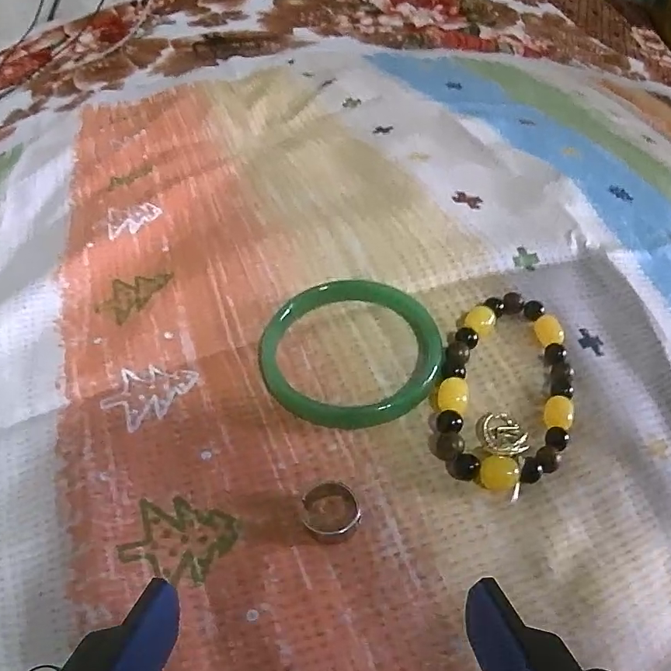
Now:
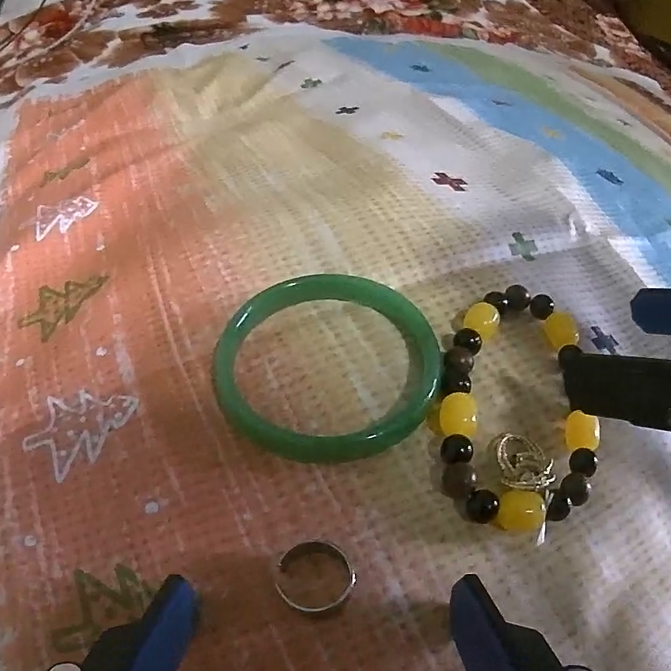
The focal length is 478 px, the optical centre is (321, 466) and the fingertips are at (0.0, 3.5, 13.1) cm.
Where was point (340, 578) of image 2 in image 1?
[350, 515]
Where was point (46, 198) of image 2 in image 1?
[116, 202]
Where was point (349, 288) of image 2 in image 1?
[372, 292]
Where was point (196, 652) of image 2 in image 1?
[233, 565]
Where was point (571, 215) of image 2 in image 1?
[573, 231]
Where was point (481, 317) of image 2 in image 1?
[479, 318]
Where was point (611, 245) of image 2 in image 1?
[609, 258]
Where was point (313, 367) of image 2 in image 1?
[339, 354]
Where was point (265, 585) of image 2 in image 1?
[292, 517]
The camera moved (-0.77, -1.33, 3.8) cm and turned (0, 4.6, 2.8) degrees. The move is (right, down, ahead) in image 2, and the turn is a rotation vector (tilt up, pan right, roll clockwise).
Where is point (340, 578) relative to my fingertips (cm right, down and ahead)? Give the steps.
Same point in image 1: (350, 515)
Lens distortion: small
Corrected for the turn = (350, 515) rotated by (0, -4.6, -2.8) degrees = (314, 514)
Parallax in y = 514 - 578 = -64 px
Pixels from centre = 514 - 466 = 48 px
Depth = (focal length × move down - pixels from centre × move ahead) / parallax = (478 × (-1.33) - 48 × 3.8) / (-64) = (-635.74 - 182.4) / (-64) = -818.14 / (-64) = 12.8 cm
Right of the camera = (x - centre x) × depth / focal length = (340 - 321) × 12.8 / 478 = 0.5 cm
Down from the camera = (y - centre y) × depth / focal length = (578 - 466) × 12.8 / 478 = 3.0 cm
From the fingertips = (right, down, depth) - fingertips = (0.5, 3.0, 12.8) - (0.0, 3.5, 13.1) = (0.5, -0.5, -0.3) cm
Would closing now pinch that exact spot? yes
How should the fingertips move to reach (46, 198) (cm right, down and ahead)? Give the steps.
Same point in image 1: (116, 202)
Lens distortion: too large to triangulate
Estimated depth ≈ 20.7 cm
Right of the camera ≈ -15.6 cm
Down from the camera ≈ -15.2 cm
From the fingertips = (right, down, depth) - fingertips = (-15.6, -15.2, 20.7) - (0.0, 3.5, 13.1) = (-15.6, -18.7, 7.6) cm
Would closing now pinch that exact spot? no
